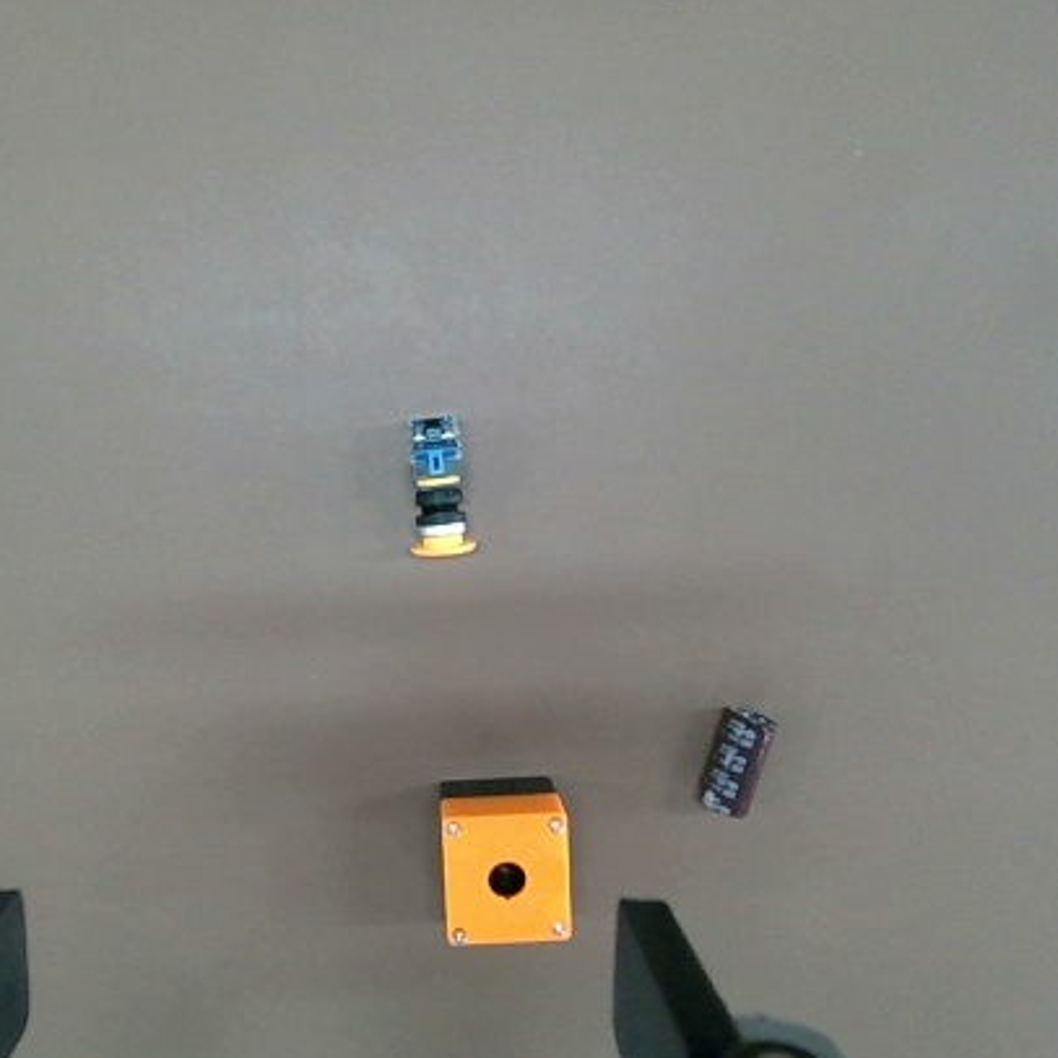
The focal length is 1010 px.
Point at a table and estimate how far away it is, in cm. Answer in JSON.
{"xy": [315, 1025], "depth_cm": 65.9}
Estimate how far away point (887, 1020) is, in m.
0.651
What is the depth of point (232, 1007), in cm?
65.9
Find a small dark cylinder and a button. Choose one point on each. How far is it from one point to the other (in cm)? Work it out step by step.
Small dark cylinder: at (734, 757), depth ≈ 60.3 cm
Button: at (440, 487), depth ≈ 57.2 cm
Offset in the image plane ≈ 23.9 cm
Depth offset = 60.3 - 57.2 = 3.1 cm
Straight-line distance = √(offset in the image plane² + depth offset²) = √(23.9² + 3.1²) = 24.1 cm
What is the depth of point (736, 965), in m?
0.648
